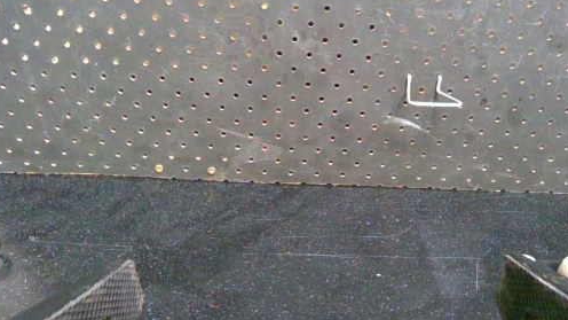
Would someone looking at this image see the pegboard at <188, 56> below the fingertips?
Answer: no
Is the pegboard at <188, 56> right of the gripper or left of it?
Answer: left
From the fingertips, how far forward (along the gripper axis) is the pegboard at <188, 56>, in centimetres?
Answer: 24.3
